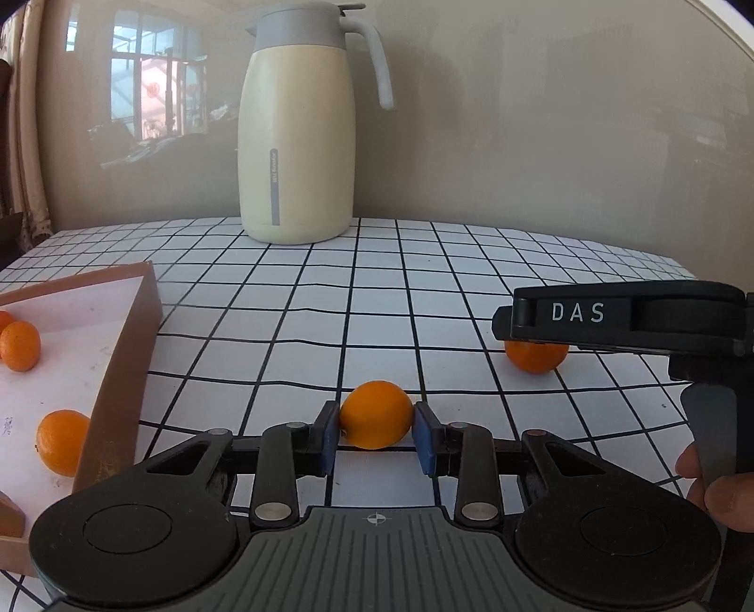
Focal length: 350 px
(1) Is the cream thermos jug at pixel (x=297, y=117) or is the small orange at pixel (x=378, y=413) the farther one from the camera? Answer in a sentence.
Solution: When the cream thermos jug at pixel (x=297, y=117) and the small orange at pixel (x=378, y=413) are compared by camera distance, the farther is the cream thermos jug.
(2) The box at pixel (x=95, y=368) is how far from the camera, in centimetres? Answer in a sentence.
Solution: The box at pixel (x=95, y=368) appears at a camera distance of 18.0 cm.
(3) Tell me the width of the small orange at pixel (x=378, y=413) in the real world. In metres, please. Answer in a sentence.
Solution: The estimated width of the small orange at pixel (x=378, y=413) is 0.031 m.
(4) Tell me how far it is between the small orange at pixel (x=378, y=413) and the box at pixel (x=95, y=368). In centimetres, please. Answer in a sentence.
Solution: The distance of the small orange at pixel (x=378, y=413) from the box at pixel (x=95, y=368) is about 19.4 cm.
